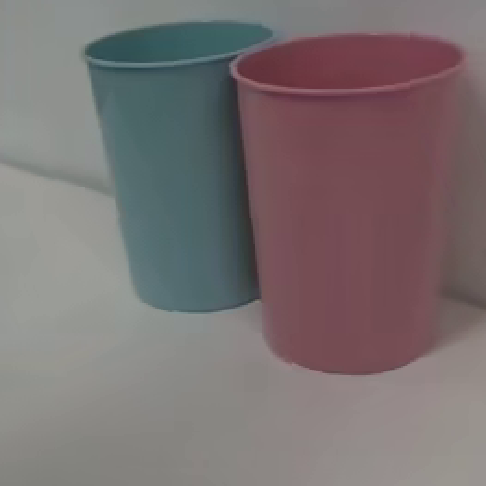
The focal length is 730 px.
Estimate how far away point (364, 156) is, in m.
0.47
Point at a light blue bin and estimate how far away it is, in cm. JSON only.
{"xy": [180, 165], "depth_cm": 57.9}
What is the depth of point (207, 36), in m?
0.66
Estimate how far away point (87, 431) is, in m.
0.53
